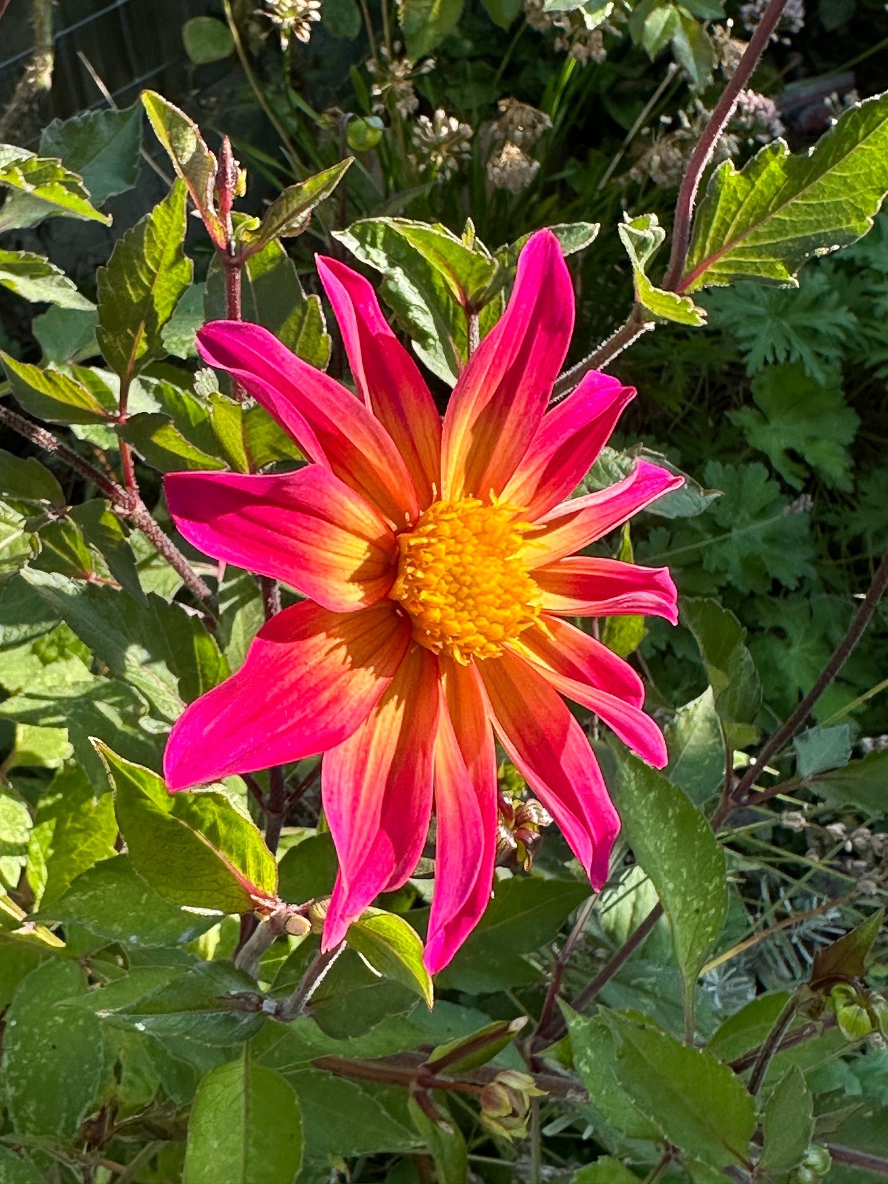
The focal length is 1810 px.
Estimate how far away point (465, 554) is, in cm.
24.2
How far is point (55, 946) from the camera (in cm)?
29.3
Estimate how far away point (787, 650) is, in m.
0.445
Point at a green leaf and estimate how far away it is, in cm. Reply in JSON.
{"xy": [676, 862], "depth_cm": 27.4}
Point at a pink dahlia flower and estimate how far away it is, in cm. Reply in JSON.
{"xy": [425, 592], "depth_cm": 23.8}
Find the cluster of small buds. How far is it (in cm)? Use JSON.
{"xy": [514, 144], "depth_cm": 44.4}
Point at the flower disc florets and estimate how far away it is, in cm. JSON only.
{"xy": [466, 579], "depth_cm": 24.0}
